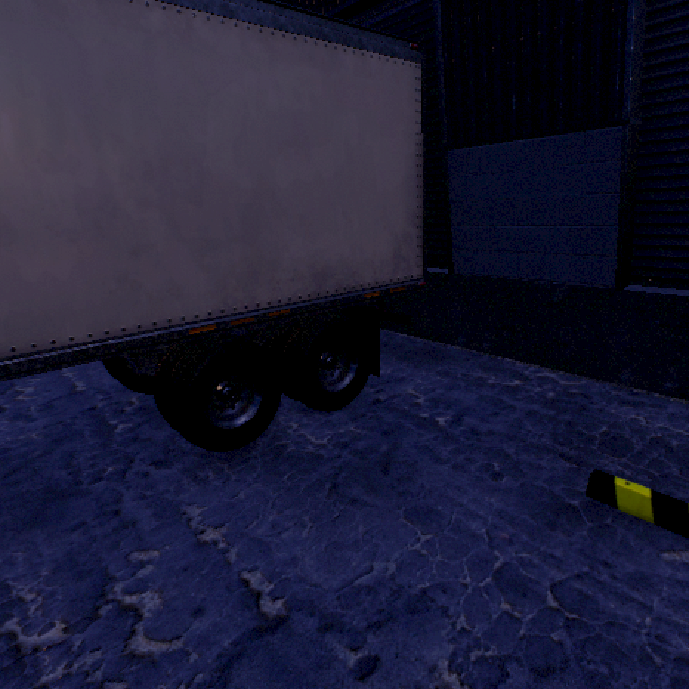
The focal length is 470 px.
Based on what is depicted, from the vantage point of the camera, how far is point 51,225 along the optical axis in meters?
3.30

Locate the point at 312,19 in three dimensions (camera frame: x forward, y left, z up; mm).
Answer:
(4289, 301, 3089)

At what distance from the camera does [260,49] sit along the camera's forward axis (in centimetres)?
399

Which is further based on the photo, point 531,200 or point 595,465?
point 531,200

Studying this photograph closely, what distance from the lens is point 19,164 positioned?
3.11m

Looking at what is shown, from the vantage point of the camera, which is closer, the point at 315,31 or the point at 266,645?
the point at 266,645

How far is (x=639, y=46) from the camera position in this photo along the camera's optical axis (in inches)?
152

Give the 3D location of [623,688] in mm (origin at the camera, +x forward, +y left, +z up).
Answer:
(2345, -1324, -1618)

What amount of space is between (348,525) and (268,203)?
2849 millimetres

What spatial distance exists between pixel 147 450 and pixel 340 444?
1.95 metres

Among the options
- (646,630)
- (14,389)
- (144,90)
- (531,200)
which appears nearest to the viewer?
(646,630)

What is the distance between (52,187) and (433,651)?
374 centimetres

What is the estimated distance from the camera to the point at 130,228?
3.63m

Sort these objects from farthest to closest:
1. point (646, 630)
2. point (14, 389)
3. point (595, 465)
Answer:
1. point (14, 389)
2. point (595, 465)
3. point (646, 630)

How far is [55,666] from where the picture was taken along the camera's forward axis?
268cm

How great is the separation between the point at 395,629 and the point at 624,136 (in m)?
4.25

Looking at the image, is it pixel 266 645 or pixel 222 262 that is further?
pixel 222 262

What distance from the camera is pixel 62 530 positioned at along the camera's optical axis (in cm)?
376

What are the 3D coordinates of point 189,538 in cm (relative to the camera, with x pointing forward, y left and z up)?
(356, 112, -140)

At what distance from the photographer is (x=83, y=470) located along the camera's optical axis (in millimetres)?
4565

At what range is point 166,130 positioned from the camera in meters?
3.64

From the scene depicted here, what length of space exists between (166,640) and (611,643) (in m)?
2.39

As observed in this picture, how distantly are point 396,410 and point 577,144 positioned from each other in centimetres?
326
